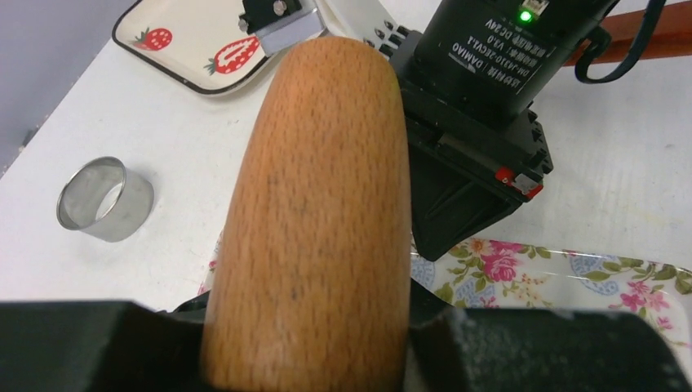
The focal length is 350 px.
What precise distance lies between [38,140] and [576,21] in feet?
1.751

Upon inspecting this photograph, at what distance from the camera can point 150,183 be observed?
13.08 inches

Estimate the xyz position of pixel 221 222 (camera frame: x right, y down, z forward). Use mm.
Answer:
(-102, 18, 293)

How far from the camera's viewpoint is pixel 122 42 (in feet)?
1.407

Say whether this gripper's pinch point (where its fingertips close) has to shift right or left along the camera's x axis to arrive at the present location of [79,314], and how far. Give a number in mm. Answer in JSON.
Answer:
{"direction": "left", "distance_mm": 20}

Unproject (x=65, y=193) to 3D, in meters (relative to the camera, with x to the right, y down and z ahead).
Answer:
(-0.247, -0.007, 0.309)

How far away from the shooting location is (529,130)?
0.154m

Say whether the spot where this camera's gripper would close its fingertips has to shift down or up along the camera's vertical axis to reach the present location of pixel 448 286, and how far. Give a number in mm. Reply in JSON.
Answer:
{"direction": "down", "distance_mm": 37}

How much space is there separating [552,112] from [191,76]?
1.145 feet

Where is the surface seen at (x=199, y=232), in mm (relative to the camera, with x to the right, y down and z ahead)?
(-121, 27, 294)

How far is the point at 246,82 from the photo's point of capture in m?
0.338

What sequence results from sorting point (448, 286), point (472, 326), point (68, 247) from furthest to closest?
1. point (68, 247)
2. point (448, 286)
3. point (472, 326)

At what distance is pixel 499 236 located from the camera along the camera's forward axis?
0.227 metres

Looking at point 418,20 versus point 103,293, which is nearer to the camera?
point 103,293

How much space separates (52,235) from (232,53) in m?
0.256

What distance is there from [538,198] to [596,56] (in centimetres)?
10.8

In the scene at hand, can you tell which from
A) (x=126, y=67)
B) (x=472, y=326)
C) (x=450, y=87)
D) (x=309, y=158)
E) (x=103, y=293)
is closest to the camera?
(x=472, y=326)

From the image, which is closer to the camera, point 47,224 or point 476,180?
point 476,180

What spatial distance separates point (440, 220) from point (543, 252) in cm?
7.3

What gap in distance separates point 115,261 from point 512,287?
0.315 meters

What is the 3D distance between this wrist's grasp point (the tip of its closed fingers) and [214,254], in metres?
0.168

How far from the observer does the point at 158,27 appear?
1.461 feet

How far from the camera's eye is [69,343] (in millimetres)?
31

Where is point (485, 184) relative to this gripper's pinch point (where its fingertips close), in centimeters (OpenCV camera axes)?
(6.9, -2.4, 1.0)

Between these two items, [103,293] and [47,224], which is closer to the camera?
[103,293]

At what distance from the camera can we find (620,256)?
0.203m

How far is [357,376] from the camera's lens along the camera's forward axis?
52 millimetres
